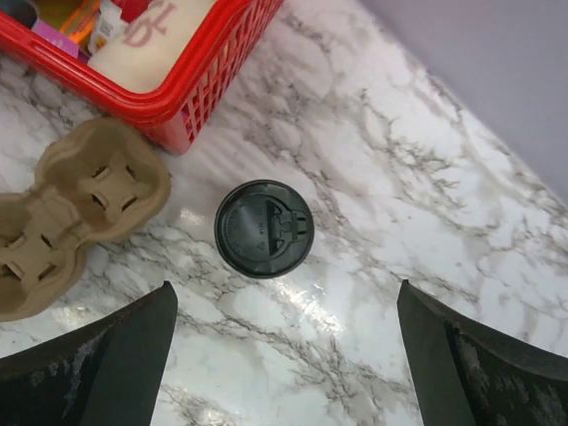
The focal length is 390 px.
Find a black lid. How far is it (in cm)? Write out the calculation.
Pixel: (265, 229)
Edges: (215, 228), (313, 228)
Size in the image = 313 - 215 = 98 px
Real size: about 8.7 cm
Depth = focal length * real size / size in the image = 390 * 8.7 / 98 = 34.6 cm
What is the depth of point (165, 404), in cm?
43.2
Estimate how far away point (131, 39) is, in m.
0.320
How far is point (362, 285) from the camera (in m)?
0.480
